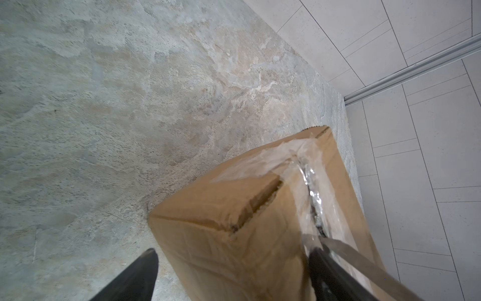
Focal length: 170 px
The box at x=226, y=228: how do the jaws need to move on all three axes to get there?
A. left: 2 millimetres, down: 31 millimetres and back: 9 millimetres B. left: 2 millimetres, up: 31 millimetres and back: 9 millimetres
B
